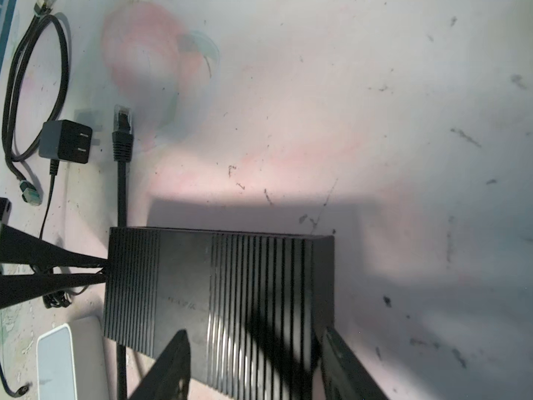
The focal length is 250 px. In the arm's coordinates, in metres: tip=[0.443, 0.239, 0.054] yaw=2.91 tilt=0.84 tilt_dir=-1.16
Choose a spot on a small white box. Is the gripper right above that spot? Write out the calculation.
Small white box: at (72, 388)
Going straight down, the gripper lands at: (253, 338)
Offset right in the image ≈ -0.173 m
Offset up in the image ≈ -0.067 m
Image right, in the arm's axes = (cos(yaw), sin(yaw)) = (cos(2.91), sin(2.91)) = (-0.973, 0.230)
Image up, in the arm's axes = (-sin(yaw), cos(yaw)) = (-0.230, -0.973)
Move = offset right · image right + offset up · image up = -0.173 · (-0.973, 0.230) + (-0.067) · (-0.230, -0.973) = (0.184, 0.025) m
Goal = tip + move = (0.443, 0.239) + (0.184, 0.025) = (0.627, 0.264) m
Distance to move = √(0.184² + 0.025²) = 0.186 m
Lined up (within 0.02 m)? 0.186 ≥ 0.02, so no
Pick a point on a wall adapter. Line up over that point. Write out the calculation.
Wall adapter: at (65, 136)
Going straight down, the gripper lands at: (253, 338)
Offset right in the image ≈ -0.207 m
Offset up in the image ≈ 0.127 m
Image right, in the arm's axes = (cos(yaw), sin(yaw)) = (cos(2.91), sin(2.91)) = (-0.973, 0.230)
Image up, in the arm's axes = (-sin(yaw), cos(yaw)) = (-0.230, -0.973)
Move = offset right · image right + offset up · image up = -0.207 · (-0.973, 0.230) + 0.127 · (-0.230, -0.973) = (0.172, -0.171) m
Goal = tip + move = (0.443, 0.239) + (0.172, -0.171) = (0.615, 0.068) m
Distance to move = √(0.172² + (-0.171)²) = 0.243 m
Lined up before the move (within 0.02 m)? 0.243 ≥ 0.02, so no
